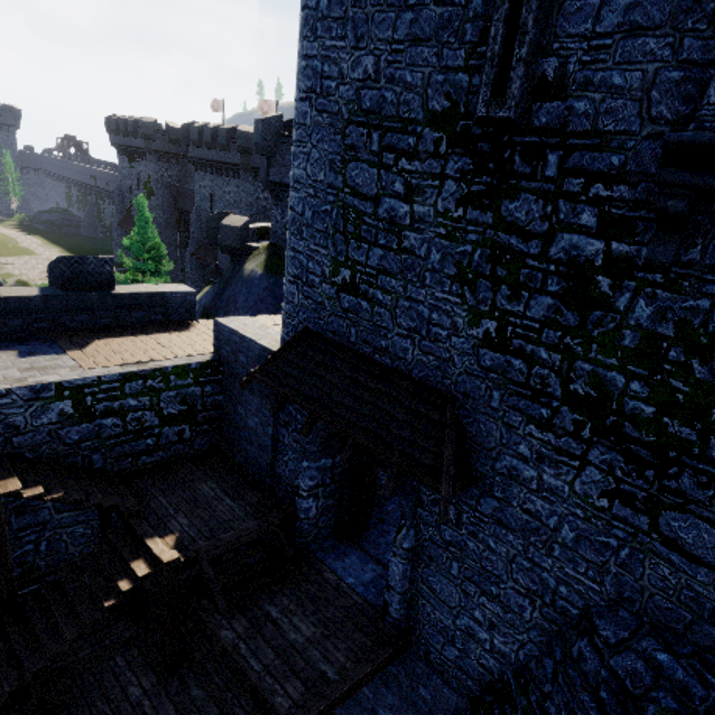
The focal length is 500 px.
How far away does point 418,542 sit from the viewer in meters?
9.68

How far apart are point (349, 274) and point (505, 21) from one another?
4840mm

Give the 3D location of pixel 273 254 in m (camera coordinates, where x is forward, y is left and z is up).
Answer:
(30.36, 4.75, 5.89)

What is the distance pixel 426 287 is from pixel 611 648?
631 cm

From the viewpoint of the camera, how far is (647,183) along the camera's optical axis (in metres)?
5.92

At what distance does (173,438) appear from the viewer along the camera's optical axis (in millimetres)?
14061

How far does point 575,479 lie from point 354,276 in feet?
18.4

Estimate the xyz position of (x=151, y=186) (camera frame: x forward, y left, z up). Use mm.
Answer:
(61618, 23114, 19315)

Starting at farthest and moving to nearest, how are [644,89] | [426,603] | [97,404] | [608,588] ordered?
[97,404] → [426,603] → [608,588] → [644,89]

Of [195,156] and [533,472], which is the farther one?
[195,156]

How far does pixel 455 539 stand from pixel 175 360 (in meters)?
8.79

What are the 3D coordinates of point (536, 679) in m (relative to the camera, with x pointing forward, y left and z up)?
(7.69, -3.00, -5.40)

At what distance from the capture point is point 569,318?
22.4 feet

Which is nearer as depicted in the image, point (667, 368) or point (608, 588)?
point (667, 368)

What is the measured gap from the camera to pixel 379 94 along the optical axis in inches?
353

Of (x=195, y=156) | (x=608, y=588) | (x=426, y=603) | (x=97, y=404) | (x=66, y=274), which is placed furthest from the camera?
(x=195, y=156)

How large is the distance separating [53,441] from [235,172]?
3996 centimetres

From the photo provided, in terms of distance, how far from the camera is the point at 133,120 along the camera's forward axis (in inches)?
2365

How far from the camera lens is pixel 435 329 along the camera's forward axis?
28.5ft

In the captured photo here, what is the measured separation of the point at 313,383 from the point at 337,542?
15.9ft

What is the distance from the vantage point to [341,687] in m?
8.96

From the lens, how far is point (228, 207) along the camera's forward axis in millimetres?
49864
